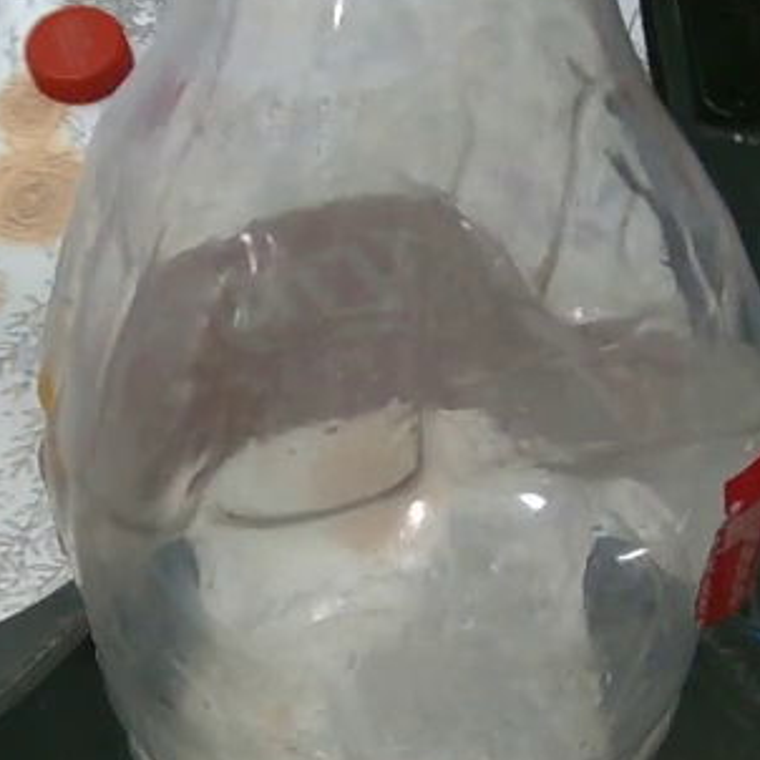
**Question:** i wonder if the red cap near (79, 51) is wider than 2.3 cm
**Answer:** Yes.

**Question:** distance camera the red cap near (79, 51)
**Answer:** Approx. 37.5 cm.

